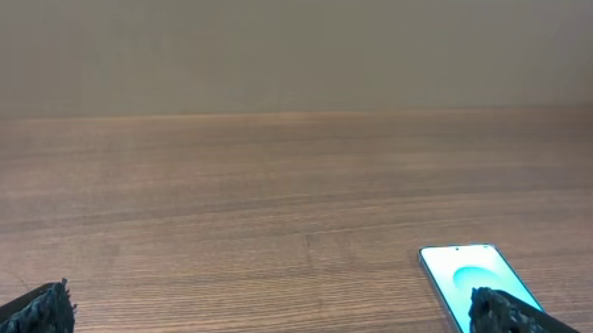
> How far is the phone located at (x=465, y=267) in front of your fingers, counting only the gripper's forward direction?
Approximately 19.9 cm.
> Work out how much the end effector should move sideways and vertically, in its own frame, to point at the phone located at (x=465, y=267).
Right: 15.0 cm / down: 15.9 cm.
